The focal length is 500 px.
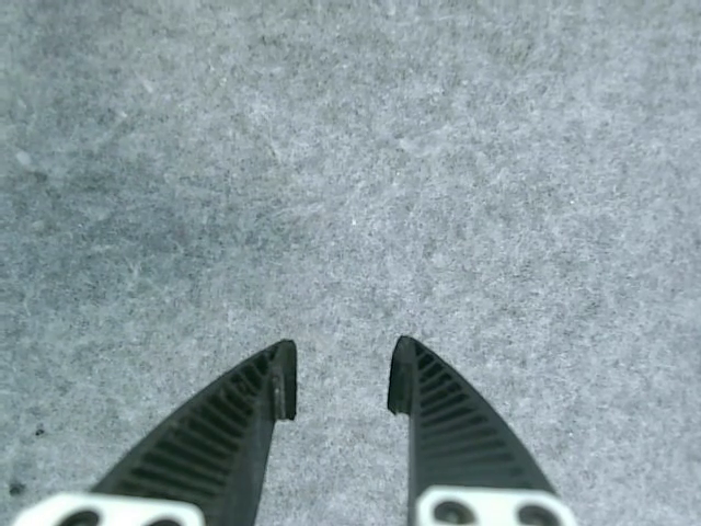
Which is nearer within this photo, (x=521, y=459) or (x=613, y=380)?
(x=521, y=459)

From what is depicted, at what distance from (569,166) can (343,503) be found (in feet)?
0.531

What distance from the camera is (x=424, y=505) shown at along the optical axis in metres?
0.072

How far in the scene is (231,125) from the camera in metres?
0.200

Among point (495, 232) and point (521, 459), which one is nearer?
point (521, 459)

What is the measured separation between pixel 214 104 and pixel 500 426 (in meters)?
0.163

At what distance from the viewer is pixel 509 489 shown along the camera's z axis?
79 millimetres

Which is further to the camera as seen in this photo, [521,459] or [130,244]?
[130,244]

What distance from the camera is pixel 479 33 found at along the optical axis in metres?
0.198

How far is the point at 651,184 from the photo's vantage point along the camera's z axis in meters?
0.196

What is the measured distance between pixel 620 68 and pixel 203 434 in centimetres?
20.1

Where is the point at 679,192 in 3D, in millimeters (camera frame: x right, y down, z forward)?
(132, -26, 196)

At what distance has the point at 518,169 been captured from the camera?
0.198 meters

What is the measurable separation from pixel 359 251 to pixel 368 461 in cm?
8.5

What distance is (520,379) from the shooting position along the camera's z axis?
0.652 ft

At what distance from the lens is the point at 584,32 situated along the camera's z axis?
0.196 meters

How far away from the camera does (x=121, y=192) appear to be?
0.660 feet

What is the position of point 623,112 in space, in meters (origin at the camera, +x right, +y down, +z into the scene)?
(0.110, -0.057, 0.196)

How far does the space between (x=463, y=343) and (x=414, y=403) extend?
102 millimetres

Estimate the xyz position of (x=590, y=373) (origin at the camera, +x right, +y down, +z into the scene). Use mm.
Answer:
(98, 45, 197)

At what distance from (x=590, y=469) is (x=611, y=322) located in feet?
0.193
